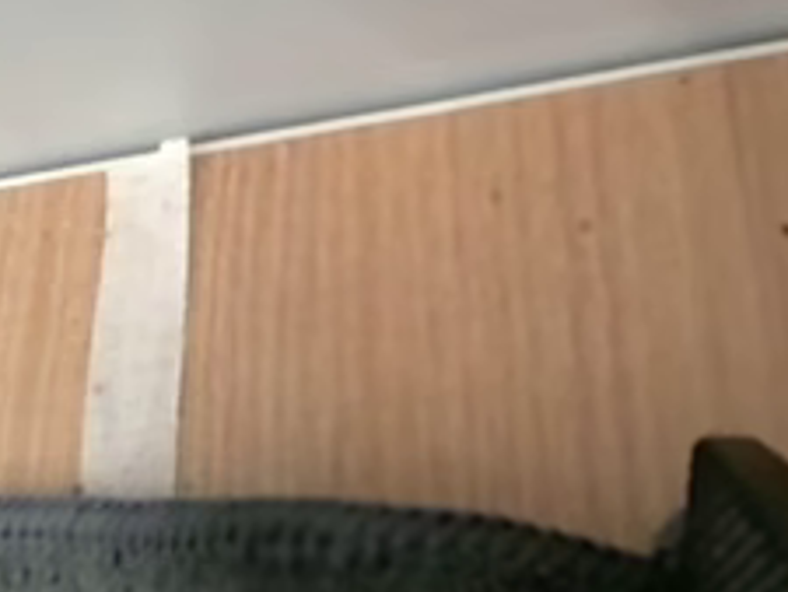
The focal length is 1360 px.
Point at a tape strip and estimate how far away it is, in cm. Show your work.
Position in the image: (131, 411)
Endpoints: (126, 496), (148, 157)
Apparent size = √((148 − 126)² + (496 − 157)²) = 340 px
True size ≈ 3.7 cm
Depth = focal length × true size ÷ apparent size = 1360 × 3.7 ÷ 340 = 14.8 cm
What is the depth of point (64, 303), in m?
0.153
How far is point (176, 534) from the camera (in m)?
0.131
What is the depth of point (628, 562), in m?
0.115
